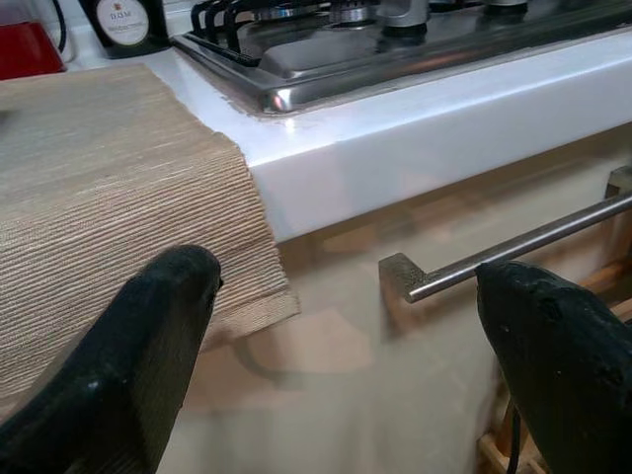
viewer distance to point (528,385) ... 7.8 centimetres
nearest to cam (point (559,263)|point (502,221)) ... point (502,221)
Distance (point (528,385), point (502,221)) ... 17.3 centimetres
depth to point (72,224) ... 11.9 centimetres
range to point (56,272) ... 11.8 centimetres
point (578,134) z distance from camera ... 20.6 centimetres
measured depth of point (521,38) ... 23.3 centimetres
